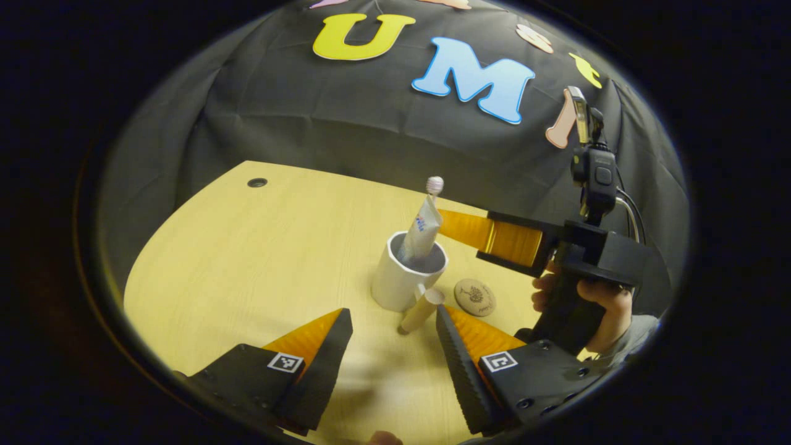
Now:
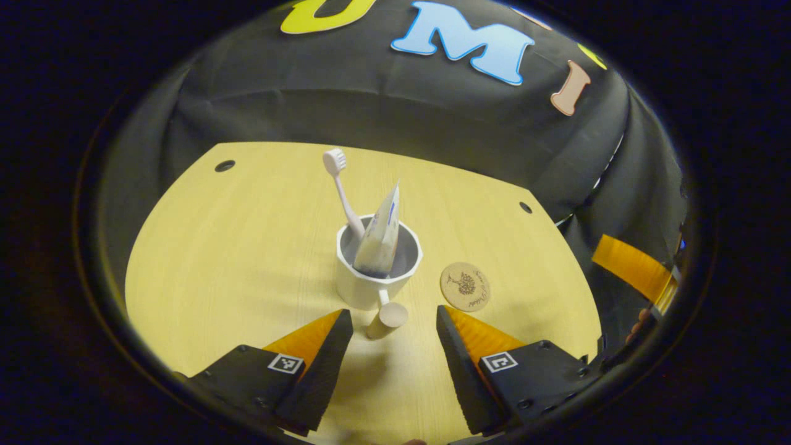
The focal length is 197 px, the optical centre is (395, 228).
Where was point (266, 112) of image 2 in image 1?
[296, 138]
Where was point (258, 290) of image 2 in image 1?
[298, 293]
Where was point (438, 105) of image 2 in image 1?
[449, 146]
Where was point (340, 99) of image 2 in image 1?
[366, 135]
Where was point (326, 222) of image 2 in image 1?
[358, 242]
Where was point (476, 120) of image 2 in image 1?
[480, 159]
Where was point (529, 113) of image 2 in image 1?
[526, 150]
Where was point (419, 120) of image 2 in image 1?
[433, 159]
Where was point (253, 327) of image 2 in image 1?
[291, 327]
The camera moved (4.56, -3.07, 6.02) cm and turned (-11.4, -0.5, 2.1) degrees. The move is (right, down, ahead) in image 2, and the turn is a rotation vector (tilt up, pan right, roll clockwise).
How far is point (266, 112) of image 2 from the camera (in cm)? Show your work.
In image 1: (296, 138)
Lens distortion: too large to triangulate
Depth by eye ≈ 37.8 cm
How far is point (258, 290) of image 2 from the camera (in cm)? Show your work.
In image 1: (298, 293)
Lens distortion: too large to triangulate
Depth by eye ≈ 19.9 cm
